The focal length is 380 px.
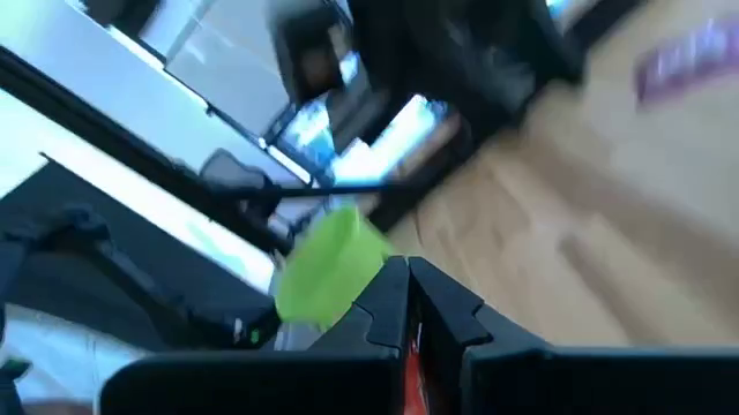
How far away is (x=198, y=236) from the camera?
2.79 meters

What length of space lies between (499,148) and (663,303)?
0.939ft

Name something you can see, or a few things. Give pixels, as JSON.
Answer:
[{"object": "red sweet", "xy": [410, 360]}]

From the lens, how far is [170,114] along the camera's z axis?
3018 mm

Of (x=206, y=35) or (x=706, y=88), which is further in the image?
(x=206, y=35)

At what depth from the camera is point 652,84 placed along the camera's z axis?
35.4 cm

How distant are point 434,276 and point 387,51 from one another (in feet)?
0.41

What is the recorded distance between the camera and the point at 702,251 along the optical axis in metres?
0.24

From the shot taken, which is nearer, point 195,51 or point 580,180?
point 580,180

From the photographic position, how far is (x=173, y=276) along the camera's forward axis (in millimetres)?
2305

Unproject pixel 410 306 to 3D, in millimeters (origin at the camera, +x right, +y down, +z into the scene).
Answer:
(7, 22, 82)

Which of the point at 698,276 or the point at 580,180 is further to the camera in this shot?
the point at 580,180

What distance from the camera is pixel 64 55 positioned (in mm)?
2786

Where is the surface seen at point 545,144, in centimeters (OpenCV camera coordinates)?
(19.1, -7.1, 42.2)

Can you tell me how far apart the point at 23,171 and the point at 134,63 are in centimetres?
120.7

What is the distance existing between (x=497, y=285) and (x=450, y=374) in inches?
12.24

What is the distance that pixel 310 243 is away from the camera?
1.565 ft

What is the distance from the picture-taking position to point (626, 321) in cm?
25.0
